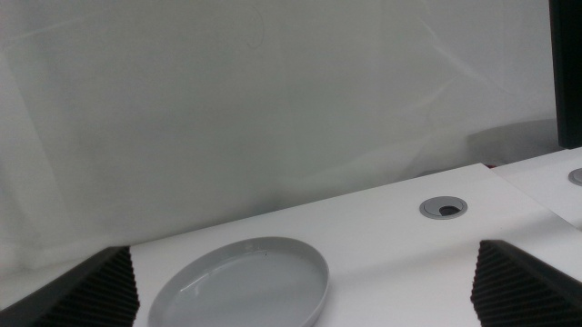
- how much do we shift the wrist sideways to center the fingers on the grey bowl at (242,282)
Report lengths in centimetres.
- It comes to 6.2 centimetres left.
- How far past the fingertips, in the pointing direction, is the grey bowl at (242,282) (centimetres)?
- 28.6 centimetres more.
